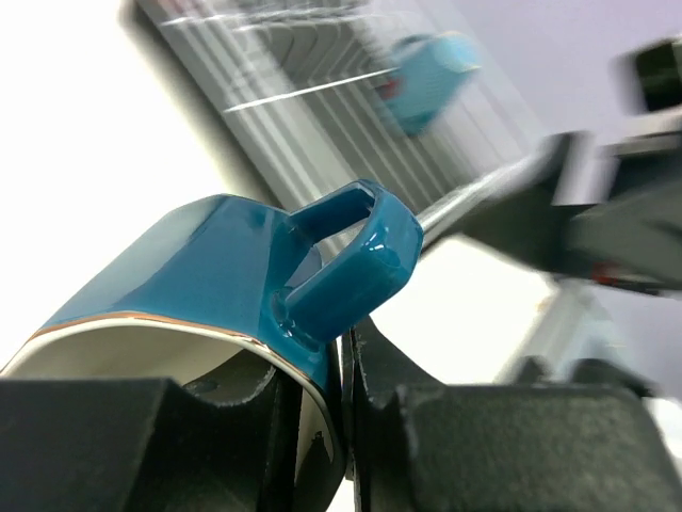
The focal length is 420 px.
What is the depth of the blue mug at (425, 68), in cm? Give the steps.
Real size ≈ 12.8 cm
Opposite edges: (384, 117), (457, 33)
Size in the image = √((457 - 384)² + (117 - 33)²) = 111 px
Depth = focal length · real size / size in the image = 420 · 12.8 / 111 = 48.4 cm
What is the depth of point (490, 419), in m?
0.03
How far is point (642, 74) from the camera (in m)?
0.26
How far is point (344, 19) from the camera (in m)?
0.55
